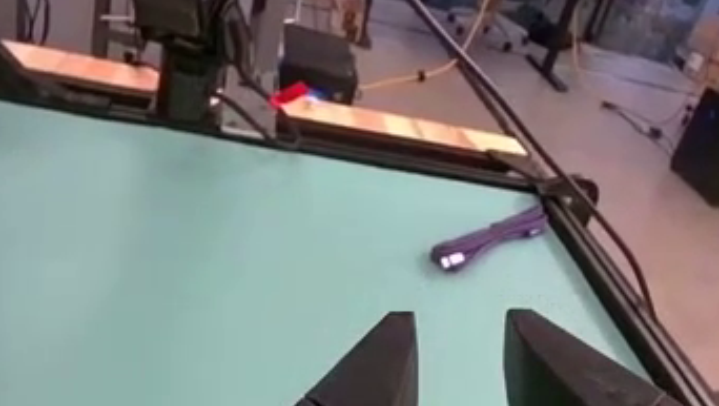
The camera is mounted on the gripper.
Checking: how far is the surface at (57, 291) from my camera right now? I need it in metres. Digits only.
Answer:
0.429
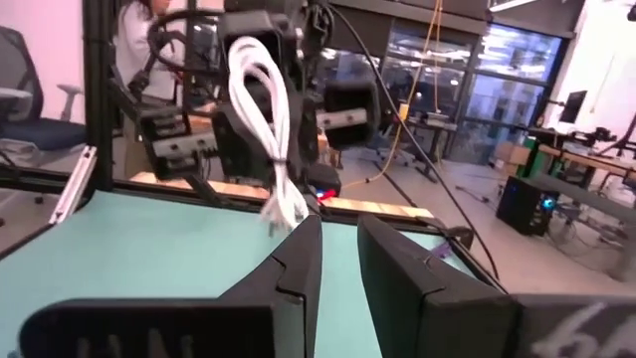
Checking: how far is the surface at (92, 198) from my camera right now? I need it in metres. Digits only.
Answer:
0.627
